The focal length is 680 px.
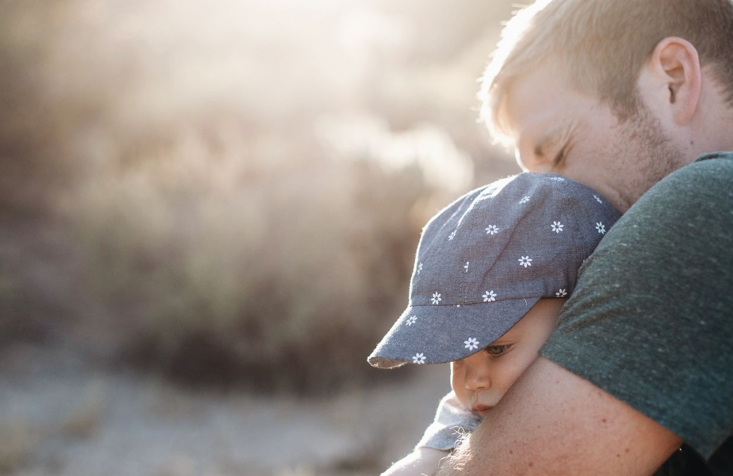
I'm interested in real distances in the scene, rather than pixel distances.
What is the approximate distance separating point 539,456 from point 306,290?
5195mm

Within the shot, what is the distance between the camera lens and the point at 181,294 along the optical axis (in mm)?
6115

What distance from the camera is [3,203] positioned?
769 cm

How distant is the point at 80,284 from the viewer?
22.4 ft

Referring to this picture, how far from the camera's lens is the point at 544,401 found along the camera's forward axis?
42.0 inches

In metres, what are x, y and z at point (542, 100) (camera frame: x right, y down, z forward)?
(0.45, -0.35, 1.72)

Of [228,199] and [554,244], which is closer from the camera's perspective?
[554,244]

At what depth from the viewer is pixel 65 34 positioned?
9279mm

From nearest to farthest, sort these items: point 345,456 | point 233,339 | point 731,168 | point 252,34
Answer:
point 731,168 → point 345,456 → point 233,339 → point 252,34

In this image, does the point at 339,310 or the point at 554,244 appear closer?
the point at 554,244

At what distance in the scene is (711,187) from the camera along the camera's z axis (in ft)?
3.39

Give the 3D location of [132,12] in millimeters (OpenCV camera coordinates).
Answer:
(-5151, -4961, 14968)

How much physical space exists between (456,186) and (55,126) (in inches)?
197

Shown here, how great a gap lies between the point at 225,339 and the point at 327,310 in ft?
3.04

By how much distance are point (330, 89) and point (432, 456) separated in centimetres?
1124

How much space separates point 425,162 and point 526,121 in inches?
231

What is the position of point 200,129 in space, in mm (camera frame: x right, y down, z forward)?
(-2487, -1626, 10185)

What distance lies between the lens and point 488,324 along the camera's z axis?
1284 mm

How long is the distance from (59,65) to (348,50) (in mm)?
7276

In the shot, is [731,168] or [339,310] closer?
[731,168]

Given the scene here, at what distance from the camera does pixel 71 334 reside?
6.37 m

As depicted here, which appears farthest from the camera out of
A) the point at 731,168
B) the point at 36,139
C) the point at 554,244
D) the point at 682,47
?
the point at 36,139

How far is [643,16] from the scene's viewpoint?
1598 mm
